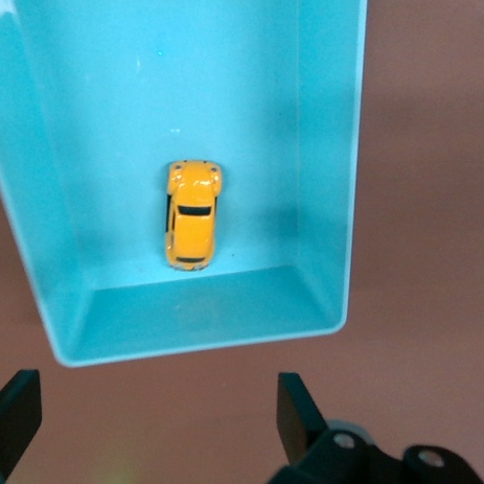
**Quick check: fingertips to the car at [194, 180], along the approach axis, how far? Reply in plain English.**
198 millimetres.

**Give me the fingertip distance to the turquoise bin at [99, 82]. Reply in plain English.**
Roughly 262 millimetres.

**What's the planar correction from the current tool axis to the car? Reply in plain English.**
Move 17 millimetres right and 85 millimetres up to align with the car.

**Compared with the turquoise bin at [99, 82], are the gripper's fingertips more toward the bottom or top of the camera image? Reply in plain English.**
The gripper's fingertips are nearer the bottom of the camera image than the turquoise bin at [99, 82].

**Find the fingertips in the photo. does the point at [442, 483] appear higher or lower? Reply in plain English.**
In the photo, the point at [442, 483] appears lower than the fingertips.

